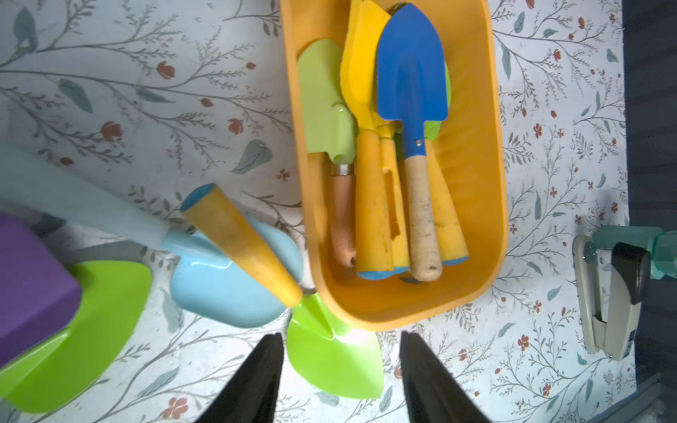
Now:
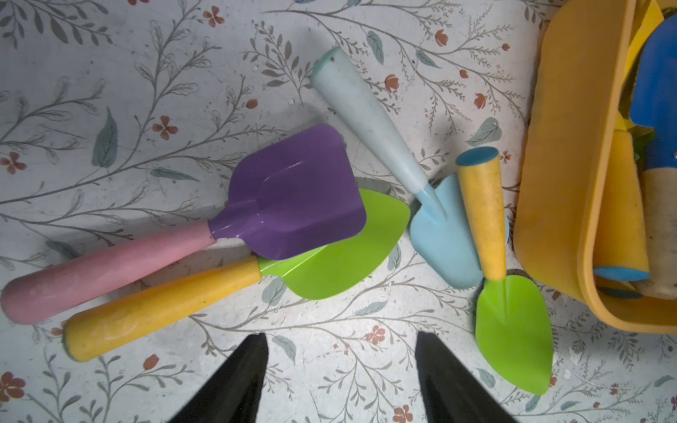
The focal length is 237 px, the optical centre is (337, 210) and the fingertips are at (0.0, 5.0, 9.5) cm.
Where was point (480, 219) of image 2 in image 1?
[236, 255]
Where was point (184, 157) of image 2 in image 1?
out of view
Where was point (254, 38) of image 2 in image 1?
out of view
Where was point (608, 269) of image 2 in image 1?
[365, 274]
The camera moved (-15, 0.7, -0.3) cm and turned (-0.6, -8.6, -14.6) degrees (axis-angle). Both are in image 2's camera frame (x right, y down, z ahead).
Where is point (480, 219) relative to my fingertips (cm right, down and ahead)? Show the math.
Match in image 1: (236, 255)
Lens distortion: small
Without the rotation = (236, 255) rotated by (0.6, 8.6, 14.6) degrees = (268, 229)
Shift in x = 268 - 480 = -212 px
Pixels from centre = 268 - 337 = -69 px
Depth = (focal length * move right - pixels from centre * move ahead) / shift = (237 * (-15) - (-69) * (-0.3)) / (-212) = (-3555 - 20.7) / (-212) = -3575.7 / (-212) = 16.9 cm
Right of the camera = (x - centre x) * depth / focal length = (480 - 337) * 16.9 / 237 = 10.2 cm
Down from the camera = (y - centre y) * depth / focal length = (219 - 210) * 16.9 / 237 = 0.6 cm
From the fingertips = (right, down, depth) - fingertips = (10.2, 0.6, 16.9) - (0.0, 5.0, 9.5) = (10.2, -4.4, 7.4) cm
Would the fingertips close on that exact spot? no
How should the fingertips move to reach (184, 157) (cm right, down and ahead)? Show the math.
Match in image 1: out of view, so can't triangulate
Estimated depth: about 15.9 cm
Right of the camera: about -10.2 cm
Down from the camera: about -3.3 cm
From the fingertips = (right, down, depth) - fingertips = (-10.2, -3.3, 15.9) - (0.0, 5.0, 9.5) = (-10.2, -8.3, 6.4) cm
Would the fingertips close on that exact spot? no
